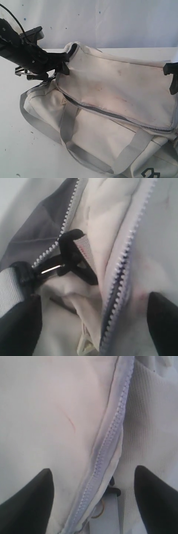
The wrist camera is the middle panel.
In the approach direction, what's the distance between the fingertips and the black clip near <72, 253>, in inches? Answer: approximately 1 inch
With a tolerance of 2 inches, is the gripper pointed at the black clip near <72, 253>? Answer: yes
